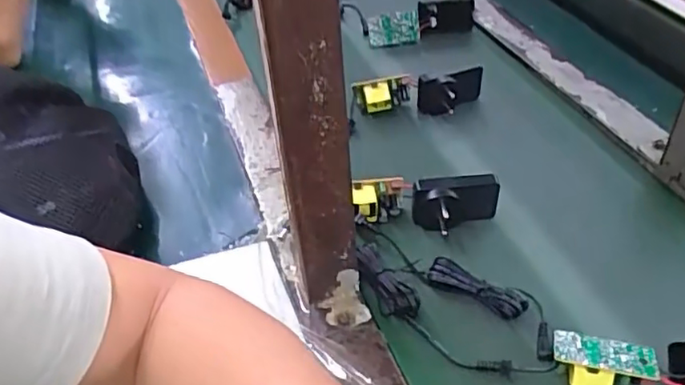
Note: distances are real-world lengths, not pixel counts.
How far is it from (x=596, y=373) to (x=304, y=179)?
222mm

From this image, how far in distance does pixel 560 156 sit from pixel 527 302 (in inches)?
8.60

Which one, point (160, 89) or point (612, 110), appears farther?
point (160, 89)

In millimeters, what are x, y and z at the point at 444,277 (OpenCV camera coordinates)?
(77, 65, 462)

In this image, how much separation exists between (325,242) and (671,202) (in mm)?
326

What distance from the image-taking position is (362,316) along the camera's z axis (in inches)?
17.70

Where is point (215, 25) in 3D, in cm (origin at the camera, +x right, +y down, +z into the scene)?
(-17.6, -23.2, 87.5)

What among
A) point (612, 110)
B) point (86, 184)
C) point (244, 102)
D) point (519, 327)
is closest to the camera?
point (519, 327)

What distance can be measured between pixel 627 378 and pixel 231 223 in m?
0.342

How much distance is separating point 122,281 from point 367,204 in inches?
8.59

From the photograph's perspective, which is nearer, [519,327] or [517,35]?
[519,327]

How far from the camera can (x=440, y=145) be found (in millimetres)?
619

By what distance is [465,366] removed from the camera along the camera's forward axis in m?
0.414

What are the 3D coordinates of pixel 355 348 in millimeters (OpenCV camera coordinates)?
(9, 110, 428)

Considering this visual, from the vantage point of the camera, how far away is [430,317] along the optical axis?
44.7 cm

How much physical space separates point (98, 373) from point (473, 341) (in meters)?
0.242

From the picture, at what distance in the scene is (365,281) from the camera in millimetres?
478

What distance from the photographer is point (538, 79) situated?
68.4 centimetres

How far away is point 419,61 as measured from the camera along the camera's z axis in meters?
0.777

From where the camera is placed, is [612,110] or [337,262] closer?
[337,262]

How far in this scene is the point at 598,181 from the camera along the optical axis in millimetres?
580

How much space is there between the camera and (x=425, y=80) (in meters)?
0.644

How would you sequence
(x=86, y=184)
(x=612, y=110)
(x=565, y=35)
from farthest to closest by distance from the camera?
(x=565, y=35), (x=612, y=110), (x=86, y=184)
